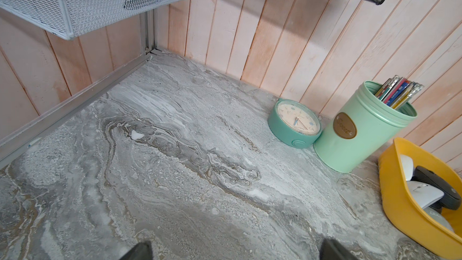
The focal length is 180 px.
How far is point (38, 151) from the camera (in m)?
0.243
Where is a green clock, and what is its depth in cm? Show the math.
Location: (294, 123)
Edge pixels: (272, 109), (316, 139)
Size in the image = √((316 - 272)² + (139 - 109)²) = 53 px
True size ≈ 11.2 cm
Distance from the camera = focal length · true size / size in the image = 180 · 11.2 / 53 = 38.0 cm
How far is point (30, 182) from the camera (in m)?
0.217
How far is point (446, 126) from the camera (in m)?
0.517
